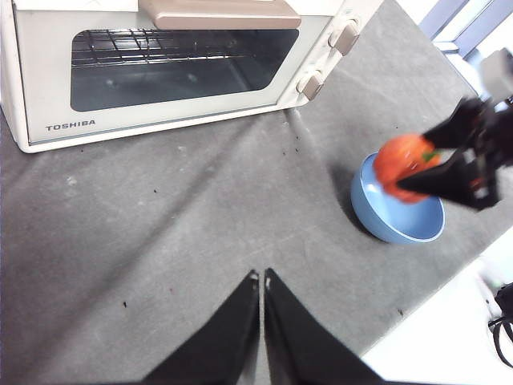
A stop to keep the pumpkin from being shoved away by the gripper should go on which side of the pumpkin, left or right, in the camera's view?
Options: right | left
Answer:
right
Is the claim 'the pumpkin is not on the left side of the photo' correct?
Options: yes | no
Answer:
yes
